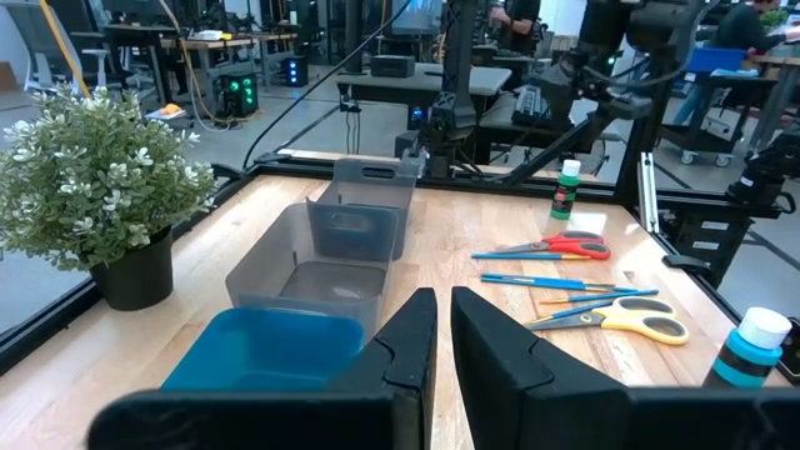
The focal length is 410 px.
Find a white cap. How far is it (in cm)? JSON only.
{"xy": [765, 326], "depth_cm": 31.0}
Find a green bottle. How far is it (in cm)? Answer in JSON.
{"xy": [568, 179], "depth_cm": 65.9}
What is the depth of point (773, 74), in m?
3.07
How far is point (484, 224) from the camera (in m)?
0.67
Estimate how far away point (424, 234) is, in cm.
62.9
